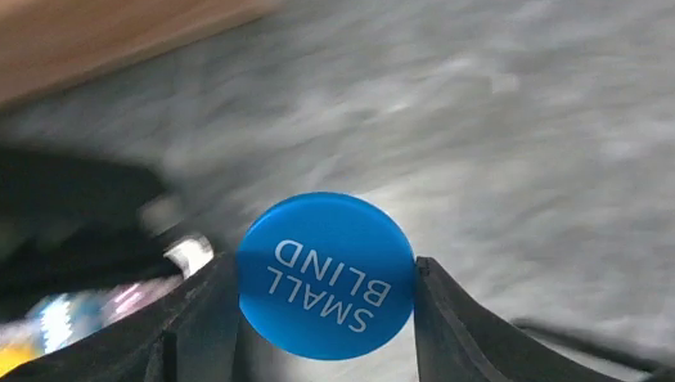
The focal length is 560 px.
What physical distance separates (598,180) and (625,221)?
19 mm

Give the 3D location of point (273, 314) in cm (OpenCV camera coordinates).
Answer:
(-1.7, 3.3, 15.0)

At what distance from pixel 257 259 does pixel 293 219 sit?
0.015m

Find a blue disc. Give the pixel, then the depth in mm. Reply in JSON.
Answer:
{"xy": [325, 274], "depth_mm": 147}

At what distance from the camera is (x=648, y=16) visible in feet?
0.708

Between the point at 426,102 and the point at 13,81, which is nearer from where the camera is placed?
the point at 426,102

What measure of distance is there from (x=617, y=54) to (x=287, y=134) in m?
0.147

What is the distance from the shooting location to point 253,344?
27.0 cm

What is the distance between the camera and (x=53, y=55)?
1.000ft

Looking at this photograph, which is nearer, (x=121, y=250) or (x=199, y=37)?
(x=121, y=250)

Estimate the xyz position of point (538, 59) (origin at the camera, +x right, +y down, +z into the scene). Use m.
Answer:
(0.083, -0.054, 0.230)

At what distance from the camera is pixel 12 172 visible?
0.544ft

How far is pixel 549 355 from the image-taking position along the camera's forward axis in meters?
0.081

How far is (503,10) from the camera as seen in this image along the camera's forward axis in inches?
9.27

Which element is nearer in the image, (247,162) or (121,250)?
(121,250)

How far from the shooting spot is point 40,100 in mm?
320

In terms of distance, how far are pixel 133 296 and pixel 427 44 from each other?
0.554 feet

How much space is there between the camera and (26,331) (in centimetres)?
28.1
